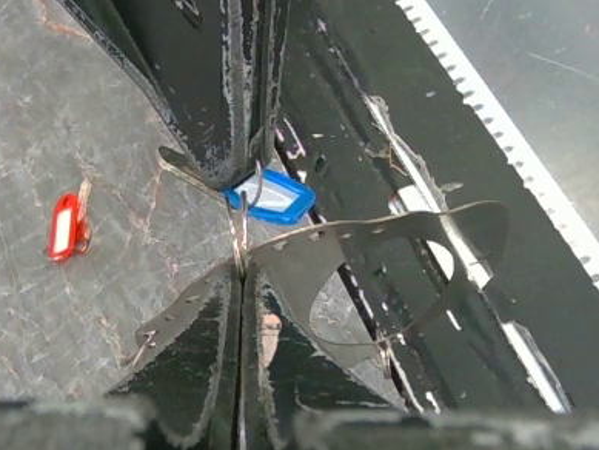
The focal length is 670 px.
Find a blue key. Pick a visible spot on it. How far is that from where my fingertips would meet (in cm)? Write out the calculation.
Where the fingertips would meet: pixel (243, 281), depth ≈ 14.9 cm
Blue key: pixel (274, 198), depth ≈ 16.1 cm
Ahead = object depth − fingertip depth = 16.1 − 14.9 = 1.2 cm
Right of the fingertips ≈ 0.7 cm
Down from the fingertips ≈ -1.9 cm
Distance = √(ahead² + right² + down²) = √(1.2² + 0.7² + (-1.9)²) = 2.4 cm
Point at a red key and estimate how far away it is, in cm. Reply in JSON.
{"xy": [68, 227], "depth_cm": 43.0}
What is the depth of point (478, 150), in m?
0.391
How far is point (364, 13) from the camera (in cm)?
44.7
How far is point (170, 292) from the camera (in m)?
0.406
